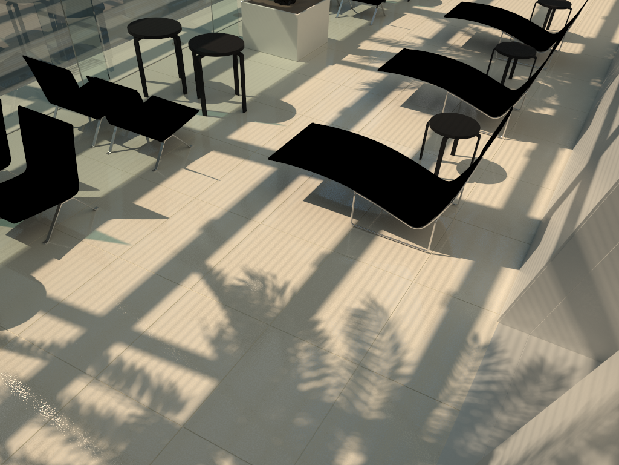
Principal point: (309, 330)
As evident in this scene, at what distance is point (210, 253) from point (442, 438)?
2693 millimetres

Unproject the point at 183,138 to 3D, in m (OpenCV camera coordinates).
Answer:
(-1.53, -2.33, 6.38)

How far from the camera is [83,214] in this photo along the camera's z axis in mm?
5273

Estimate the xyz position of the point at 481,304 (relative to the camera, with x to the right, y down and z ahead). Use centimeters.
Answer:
(151, -23, 461)

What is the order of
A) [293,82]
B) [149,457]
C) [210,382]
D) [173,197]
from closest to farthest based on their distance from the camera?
[149,457], [210,382], [173,197], [293,82]

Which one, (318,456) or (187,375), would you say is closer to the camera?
(318,456)

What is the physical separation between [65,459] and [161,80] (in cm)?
596

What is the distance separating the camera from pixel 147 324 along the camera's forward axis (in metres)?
4.31

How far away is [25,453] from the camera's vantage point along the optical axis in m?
3.49

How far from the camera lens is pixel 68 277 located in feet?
15.3

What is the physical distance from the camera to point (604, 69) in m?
8.37

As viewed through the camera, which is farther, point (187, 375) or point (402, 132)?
point (402, 132)

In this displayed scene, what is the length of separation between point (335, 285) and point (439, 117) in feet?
8.57

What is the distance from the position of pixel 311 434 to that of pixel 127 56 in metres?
6.41

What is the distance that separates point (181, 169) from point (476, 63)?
5329 millimetres

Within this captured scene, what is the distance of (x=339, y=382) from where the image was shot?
13.1 ft

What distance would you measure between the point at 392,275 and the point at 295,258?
91 centimetres

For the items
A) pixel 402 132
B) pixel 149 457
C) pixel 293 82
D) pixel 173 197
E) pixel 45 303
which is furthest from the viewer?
pixel 293 82

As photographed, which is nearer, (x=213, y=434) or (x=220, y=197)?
(x=213, y=434)

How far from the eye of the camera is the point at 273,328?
433 cm

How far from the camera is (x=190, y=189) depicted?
5.65m

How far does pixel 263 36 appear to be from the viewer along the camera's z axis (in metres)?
8.12

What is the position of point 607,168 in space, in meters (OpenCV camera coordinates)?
(2.16, -1.18, 3.82)
